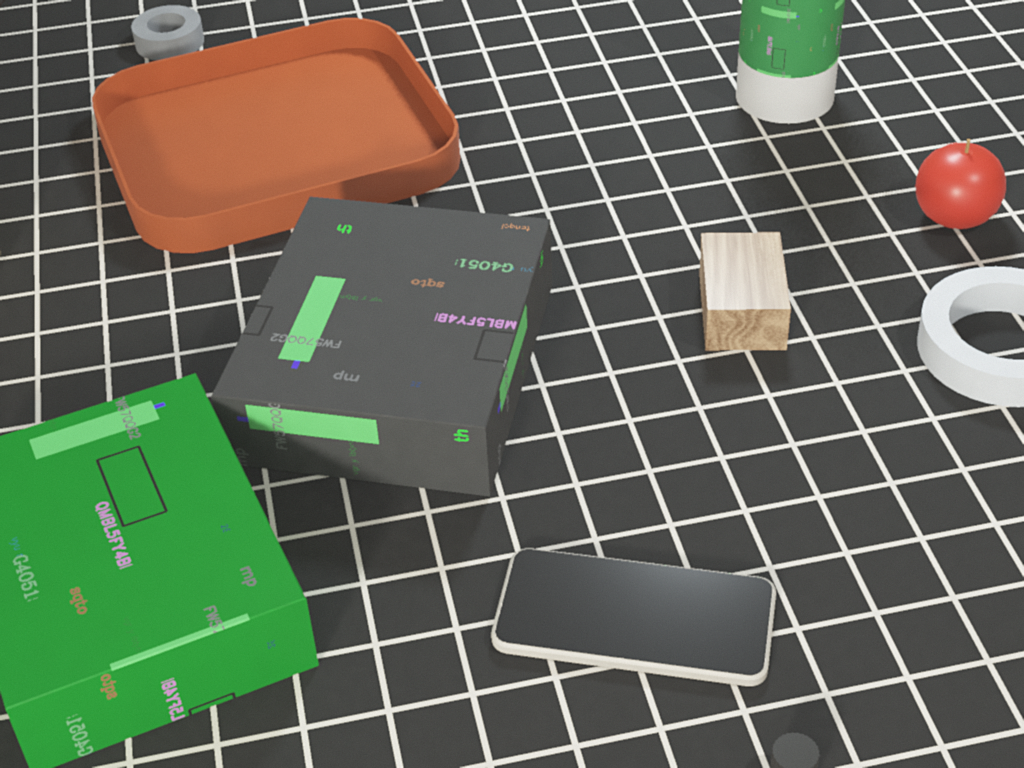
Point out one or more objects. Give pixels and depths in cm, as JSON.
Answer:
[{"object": "phone", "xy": [636, 616], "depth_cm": 90.5}]

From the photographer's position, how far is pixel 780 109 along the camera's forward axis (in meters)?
1.258

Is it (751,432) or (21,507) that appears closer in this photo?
(21,507)

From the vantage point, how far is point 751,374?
1058mm

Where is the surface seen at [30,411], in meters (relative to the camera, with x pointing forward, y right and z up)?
(1.058, -0.308, -0.018)

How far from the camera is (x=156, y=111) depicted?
130.5 centimetres

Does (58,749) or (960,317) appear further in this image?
(960,317)

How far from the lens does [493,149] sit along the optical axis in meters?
1.254

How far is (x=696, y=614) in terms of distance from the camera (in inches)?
35.62

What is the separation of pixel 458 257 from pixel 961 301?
33.0 cm

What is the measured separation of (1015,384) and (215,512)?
0.489 meters

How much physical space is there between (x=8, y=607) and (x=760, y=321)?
19.34 inches

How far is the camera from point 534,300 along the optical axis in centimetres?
106.5

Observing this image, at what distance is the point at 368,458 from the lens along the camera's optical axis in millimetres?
986

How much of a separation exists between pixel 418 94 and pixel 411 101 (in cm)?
1.1

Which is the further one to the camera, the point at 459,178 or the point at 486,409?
the point at 459,178

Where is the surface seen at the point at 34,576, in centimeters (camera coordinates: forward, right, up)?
(87.8, -25.4, -10.2)

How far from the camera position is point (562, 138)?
4.139ft
